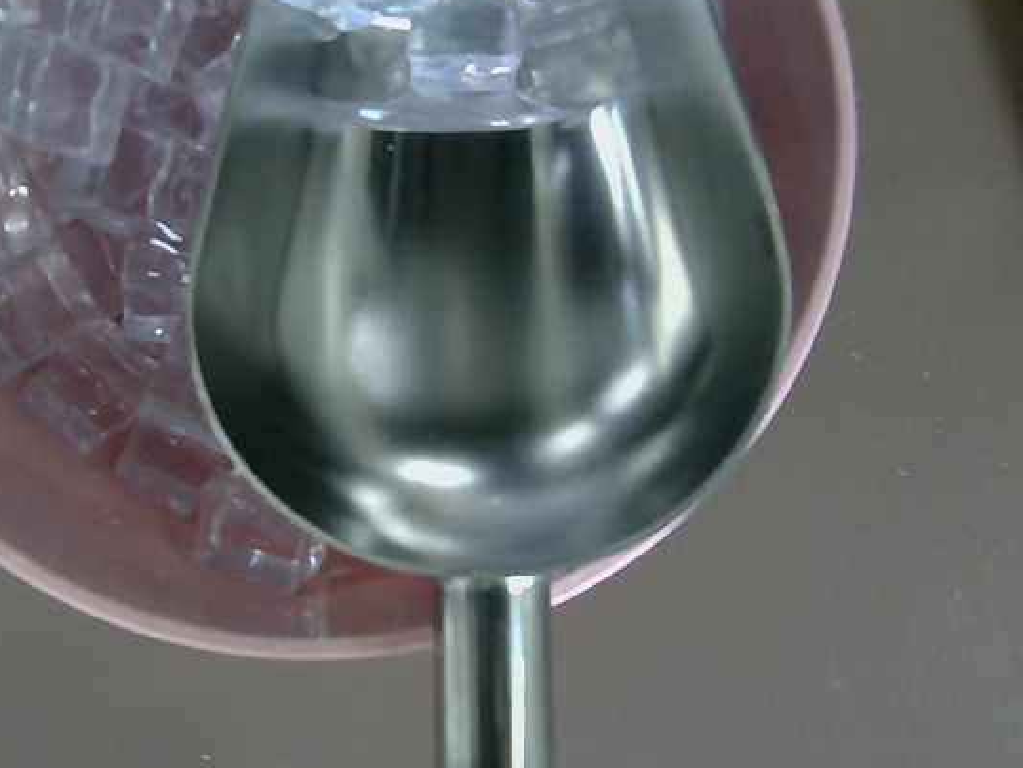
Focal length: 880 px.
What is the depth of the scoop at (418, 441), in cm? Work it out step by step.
True size ≈ 8.0 cm
Edge pixels: (231, 450), (756, 425)
Apparent size = √((756 - 231)² + (450 - 425)²) = 526 px
Depth = focal length × true size / apparent size = 880 × 8.0 / 526 = 13.4 cm
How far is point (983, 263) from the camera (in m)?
0.260
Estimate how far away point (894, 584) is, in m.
0.247
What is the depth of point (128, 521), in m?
0.192
